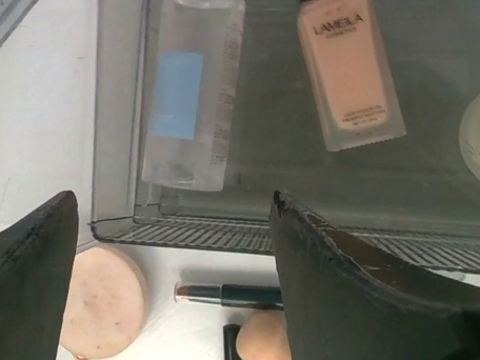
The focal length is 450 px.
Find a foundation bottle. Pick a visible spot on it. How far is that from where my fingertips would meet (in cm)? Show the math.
Where the fingertips would meet: at (173, 202), depth ≈ 14.9 cm
Foundation bottle: at (350, 67), depth ≈ 19.9 cm
Ahead = object depth - fingertip depth = 19.9 - 14.9 = 5.0 cm
Right of the fingertips ≈ 7.7 cm
Down from the fingertips ≈ -5.3 cm
Straight-line distance = √(ahead² + right² + down²) = √(5.0² + 7.7² + (-5.3)²) = 10.6 cm
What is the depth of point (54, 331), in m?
0.118
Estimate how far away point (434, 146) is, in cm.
31.6
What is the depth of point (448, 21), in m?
0.301
